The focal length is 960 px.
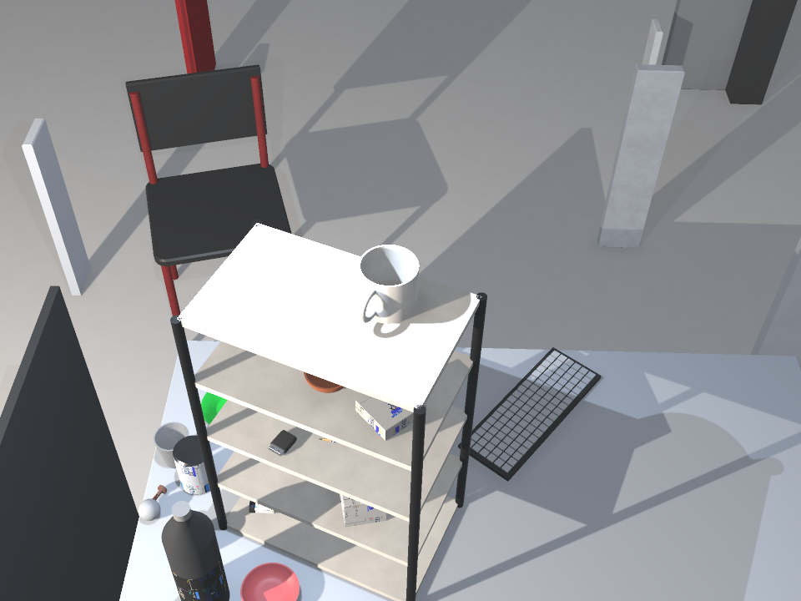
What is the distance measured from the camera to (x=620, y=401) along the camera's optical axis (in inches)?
83.67

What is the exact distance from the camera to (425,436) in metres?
1.497

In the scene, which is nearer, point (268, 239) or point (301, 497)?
point (268, 239)

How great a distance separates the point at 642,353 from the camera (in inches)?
87.53

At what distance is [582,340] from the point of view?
11.198ft

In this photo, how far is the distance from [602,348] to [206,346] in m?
1.648

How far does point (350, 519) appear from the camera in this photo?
1704mm

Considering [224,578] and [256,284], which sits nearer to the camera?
[256,284]

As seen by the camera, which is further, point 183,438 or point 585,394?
point 585,394

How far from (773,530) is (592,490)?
0.358 m

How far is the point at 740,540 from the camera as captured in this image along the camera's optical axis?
1893mm

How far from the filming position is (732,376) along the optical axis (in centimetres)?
217.9

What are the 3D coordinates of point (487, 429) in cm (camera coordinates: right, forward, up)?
(18.6, 204.8, -27.5)

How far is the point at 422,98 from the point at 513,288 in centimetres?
125.9

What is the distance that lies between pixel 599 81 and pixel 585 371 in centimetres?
270.9

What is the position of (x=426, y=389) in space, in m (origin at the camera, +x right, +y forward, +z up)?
(0.038, 1.373, -0.127)

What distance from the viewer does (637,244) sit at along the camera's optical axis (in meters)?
3.732
